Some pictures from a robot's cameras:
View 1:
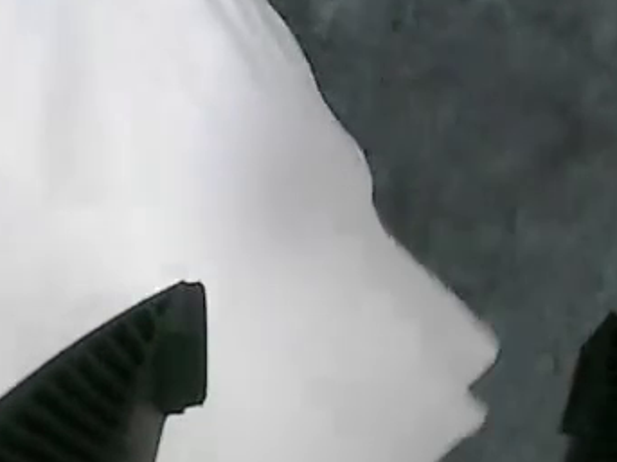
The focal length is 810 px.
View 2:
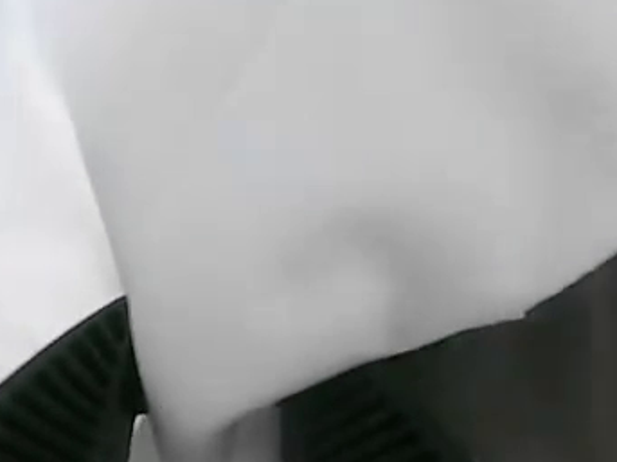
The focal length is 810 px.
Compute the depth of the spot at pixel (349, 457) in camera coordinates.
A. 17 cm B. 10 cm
B
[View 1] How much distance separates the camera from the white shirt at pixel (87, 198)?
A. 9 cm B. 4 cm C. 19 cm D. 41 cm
C
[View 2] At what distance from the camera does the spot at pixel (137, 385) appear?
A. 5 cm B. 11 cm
B
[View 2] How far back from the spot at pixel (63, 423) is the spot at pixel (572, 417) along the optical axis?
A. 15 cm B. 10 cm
B
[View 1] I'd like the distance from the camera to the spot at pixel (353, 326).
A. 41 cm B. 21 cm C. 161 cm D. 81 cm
B
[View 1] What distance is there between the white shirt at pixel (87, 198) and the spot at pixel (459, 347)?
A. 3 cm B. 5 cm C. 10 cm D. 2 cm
C
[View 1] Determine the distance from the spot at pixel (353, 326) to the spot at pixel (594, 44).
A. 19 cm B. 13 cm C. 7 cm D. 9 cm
D
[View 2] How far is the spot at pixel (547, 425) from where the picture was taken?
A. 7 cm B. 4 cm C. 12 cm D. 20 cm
D
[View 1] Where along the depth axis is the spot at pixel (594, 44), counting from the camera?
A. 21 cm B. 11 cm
A
